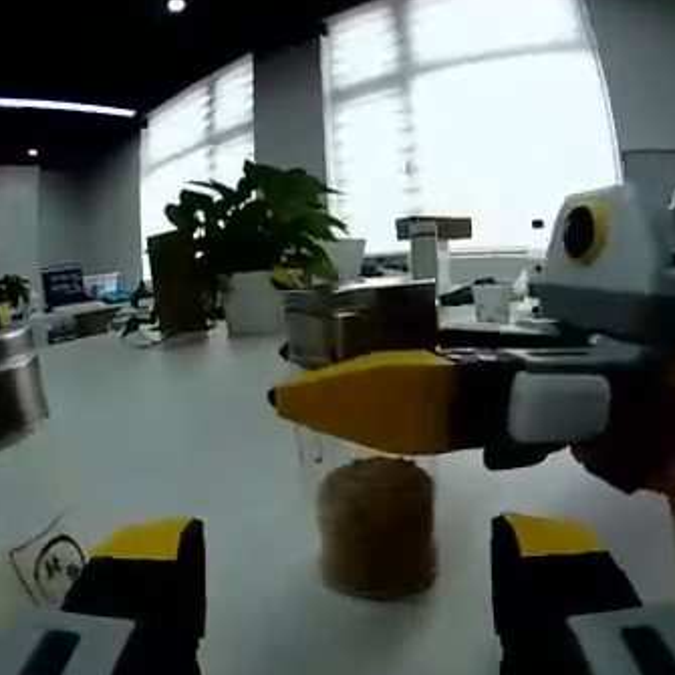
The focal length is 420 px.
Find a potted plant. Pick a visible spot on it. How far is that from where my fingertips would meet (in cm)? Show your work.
Where the fingertips would meet: at (344, 499), depth: about 12.4 cm
Potted plant: at (260, 232), depth: about 81.9 cm
Ahead = object depth - fingertip depth = 81.9 - 12.4 = 69.5 cm
Right of the fingertips: about -18.1 cm
Down from the fingertips: about -25.7 cm
Distance = sqrt(ahead^2 + right^2 + down^2) = sqrt(69.5^2 + (-18.1)^2 + (-25.7)^2) = 76.3 cm
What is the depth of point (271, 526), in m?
0.20
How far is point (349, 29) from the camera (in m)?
2.28
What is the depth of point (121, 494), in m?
0.23
